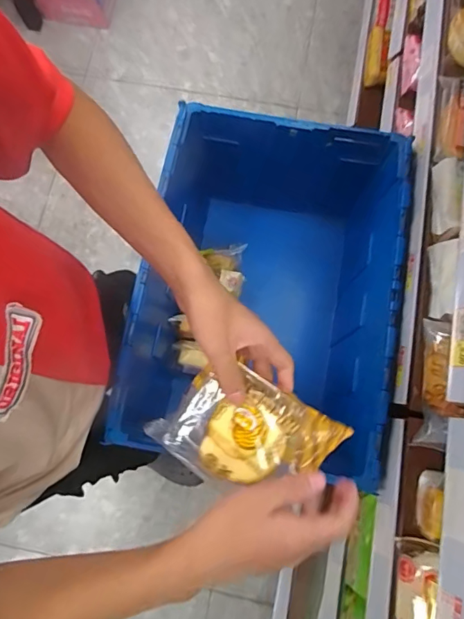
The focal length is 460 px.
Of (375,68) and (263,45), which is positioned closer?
(375,68)

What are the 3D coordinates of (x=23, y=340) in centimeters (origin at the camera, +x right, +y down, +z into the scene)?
(-15.5, 2.3, 34.5)

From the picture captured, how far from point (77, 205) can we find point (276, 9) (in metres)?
1.10

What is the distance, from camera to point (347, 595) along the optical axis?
2.779ft

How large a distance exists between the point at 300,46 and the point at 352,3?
28.2 centimetres

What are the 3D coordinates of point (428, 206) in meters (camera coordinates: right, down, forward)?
(0.320, -0.168, 0.753)

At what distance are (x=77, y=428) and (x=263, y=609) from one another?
41.67 inches

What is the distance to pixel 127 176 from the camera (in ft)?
1.40

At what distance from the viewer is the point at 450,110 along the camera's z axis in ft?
2.58

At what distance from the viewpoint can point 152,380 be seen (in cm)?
98.4

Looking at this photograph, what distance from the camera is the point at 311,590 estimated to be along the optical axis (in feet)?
3.81

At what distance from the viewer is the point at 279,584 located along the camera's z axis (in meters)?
1.26

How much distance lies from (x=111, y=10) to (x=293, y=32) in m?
0.71

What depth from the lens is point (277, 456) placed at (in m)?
0.43

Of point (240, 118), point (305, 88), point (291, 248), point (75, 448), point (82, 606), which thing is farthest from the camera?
point (305, 88)

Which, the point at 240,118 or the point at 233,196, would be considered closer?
the point at 240,118

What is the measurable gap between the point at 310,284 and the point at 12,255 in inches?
31.70

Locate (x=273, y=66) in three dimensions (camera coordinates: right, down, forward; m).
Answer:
(0.160, -0.942, 1.792)

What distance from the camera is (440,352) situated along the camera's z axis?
2.245ft

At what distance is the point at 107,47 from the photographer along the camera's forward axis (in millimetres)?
1840

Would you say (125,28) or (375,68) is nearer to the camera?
(375,68)

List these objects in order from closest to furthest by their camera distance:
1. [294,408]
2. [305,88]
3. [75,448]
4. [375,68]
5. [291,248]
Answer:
[294,408] → [75,448] → [291,248] → [375,68] → [305,88]

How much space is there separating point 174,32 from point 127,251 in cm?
91.8
